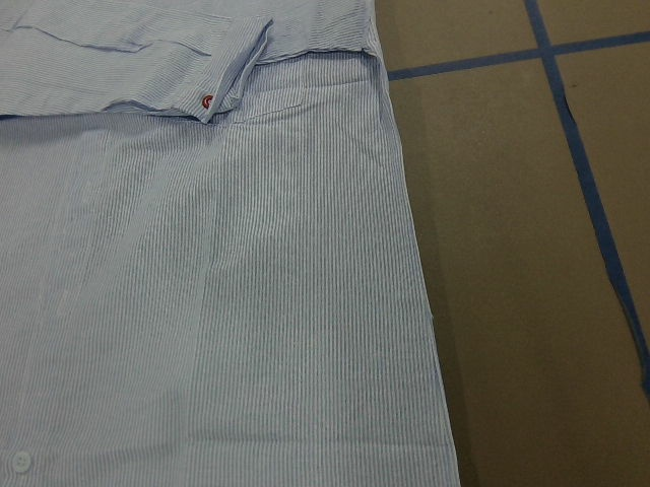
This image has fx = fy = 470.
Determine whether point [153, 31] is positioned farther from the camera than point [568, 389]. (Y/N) Y
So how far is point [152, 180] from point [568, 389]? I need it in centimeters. 33.3 cm
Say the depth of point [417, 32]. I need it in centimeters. 40.3 cm
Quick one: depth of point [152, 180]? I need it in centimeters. 38.4 cm
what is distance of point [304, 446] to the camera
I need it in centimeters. 28.4 cm
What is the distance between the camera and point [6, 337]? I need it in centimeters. 34.6 cm
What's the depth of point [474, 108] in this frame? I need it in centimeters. 36.3 cm
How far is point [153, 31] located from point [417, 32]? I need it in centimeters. 25.3 cm
